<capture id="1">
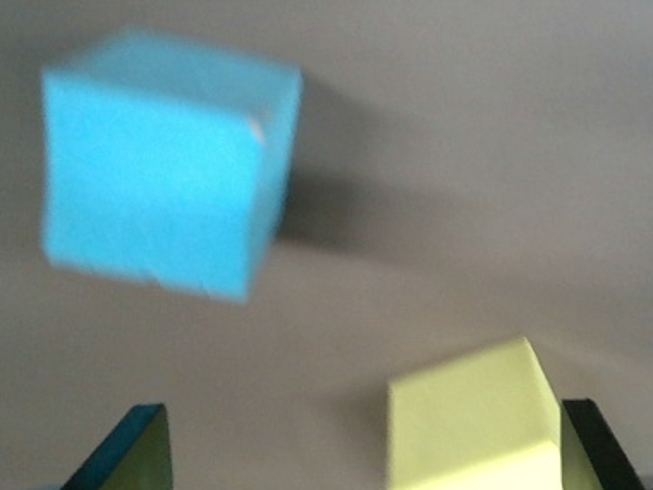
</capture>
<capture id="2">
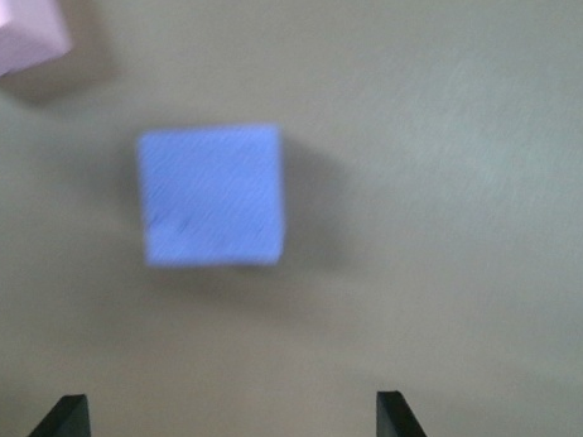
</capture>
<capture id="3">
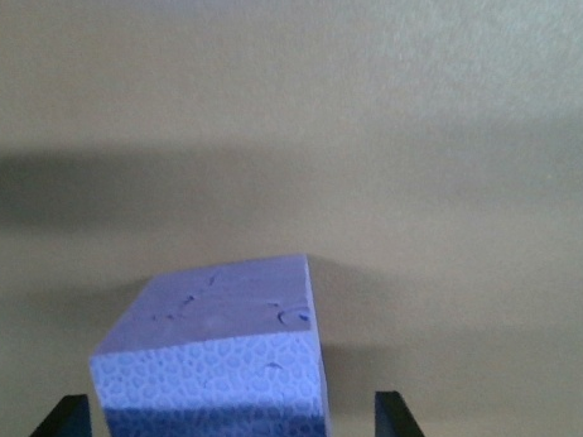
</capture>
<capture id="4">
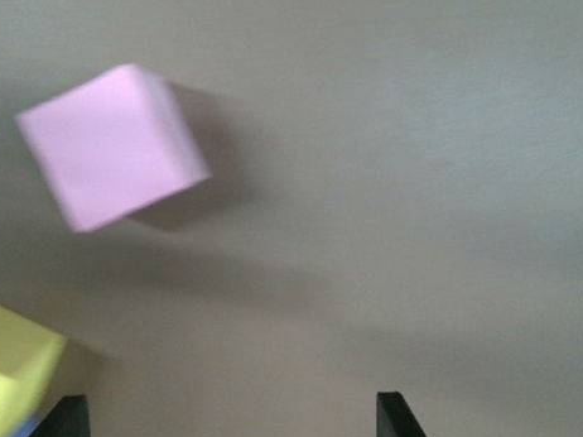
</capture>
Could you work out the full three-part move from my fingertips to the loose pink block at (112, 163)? Move the gripper 2 inches left, 3 inches up and 3 inches forward.
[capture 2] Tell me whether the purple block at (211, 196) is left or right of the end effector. The answer is left.
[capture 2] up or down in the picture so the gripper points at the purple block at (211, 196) Should be up.
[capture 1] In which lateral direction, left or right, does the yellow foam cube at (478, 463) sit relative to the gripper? Confirmed: right.
